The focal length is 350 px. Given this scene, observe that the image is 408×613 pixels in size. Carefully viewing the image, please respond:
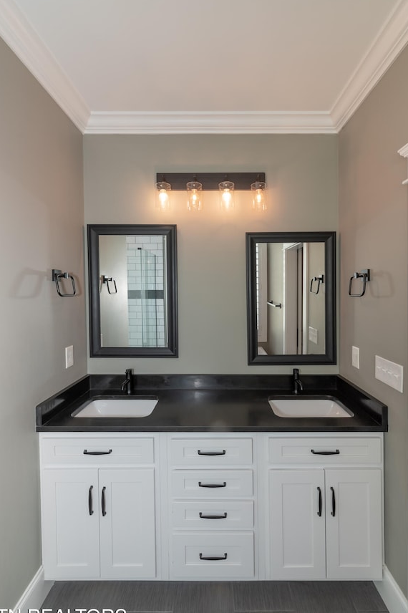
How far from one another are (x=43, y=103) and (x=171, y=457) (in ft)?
6.50

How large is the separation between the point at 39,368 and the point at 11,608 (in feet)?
3.42

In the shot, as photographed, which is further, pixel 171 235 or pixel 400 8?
pixel 171 235

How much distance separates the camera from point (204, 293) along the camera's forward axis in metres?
2.43

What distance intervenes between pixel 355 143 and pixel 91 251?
1822mm

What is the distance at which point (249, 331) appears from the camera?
241cm

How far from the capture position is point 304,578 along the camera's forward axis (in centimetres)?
179

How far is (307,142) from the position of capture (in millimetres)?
2355

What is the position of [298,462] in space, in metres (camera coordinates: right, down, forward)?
(0.49, 0.81, 1.80)

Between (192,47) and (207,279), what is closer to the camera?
(192,47)

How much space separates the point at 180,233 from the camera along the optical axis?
2.41 metres

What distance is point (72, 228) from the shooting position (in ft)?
7.34

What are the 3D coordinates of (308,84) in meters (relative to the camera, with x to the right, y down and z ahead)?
(0.60, -1.27, 1.98)

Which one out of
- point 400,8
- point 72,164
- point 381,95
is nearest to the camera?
point 400,8

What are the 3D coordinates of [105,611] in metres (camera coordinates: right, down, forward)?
(-0.49, 1.53, 1.77)

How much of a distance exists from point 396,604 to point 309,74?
8.92 ft

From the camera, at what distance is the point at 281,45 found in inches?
65.3

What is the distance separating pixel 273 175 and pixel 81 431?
199 centimetres

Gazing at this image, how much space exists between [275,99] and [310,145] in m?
0.41

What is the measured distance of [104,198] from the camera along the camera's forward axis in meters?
2.42

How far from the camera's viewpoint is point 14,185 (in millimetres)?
1591

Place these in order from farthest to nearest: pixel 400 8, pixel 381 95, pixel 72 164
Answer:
pixel 72 164
pixel 381 95
pixel 400 8

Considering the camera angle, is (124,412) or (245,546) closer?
(245,546)
